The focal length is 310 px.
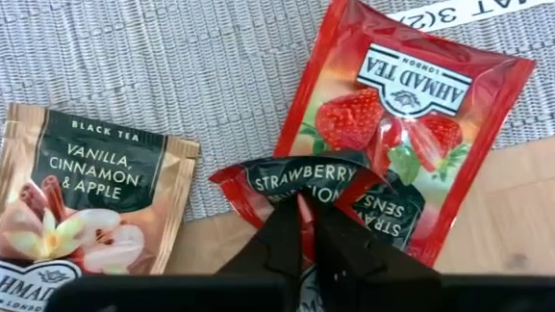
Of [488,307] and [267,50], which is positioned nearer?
[488,307]

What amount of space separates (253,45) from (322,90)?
0.03 meters

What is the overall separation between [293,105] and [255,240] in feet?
0.16

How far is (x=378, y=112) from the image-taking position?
10.0cm

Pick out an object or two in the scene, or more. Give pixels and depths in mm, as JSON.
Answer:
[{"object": "vanilla-apple sachet", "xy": [85, 198], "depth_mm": 101}, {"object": "red strawberry sachet", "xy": [296, 178], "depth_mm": 94}]

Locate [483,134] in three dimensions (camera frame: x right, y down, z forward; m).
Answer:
(0.067, -0.007, 0.100)

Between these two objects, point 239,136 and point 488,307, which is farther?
point 239,136

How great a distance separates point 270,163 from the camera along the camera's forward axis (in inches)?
3.67

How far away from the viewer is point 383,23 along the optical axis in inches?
3.95

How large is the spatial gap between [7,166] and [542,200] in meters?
0.17

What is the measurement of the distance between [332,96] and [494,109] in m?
0.05

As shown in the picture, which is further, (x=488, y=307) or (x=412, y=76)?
(x=412, y=76)

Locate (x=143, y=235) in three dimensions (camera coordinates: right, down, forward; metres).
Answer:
(-0.044, 0.026, 0.102)

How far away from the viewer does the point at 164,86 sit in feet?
0.34

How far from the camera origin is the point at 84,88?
102 mm

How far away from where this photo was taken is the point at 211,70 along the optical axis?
0.10 metres

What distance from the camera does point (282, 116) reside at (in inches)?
4.10

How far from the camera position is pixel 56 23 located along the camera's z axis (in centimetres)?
9.9
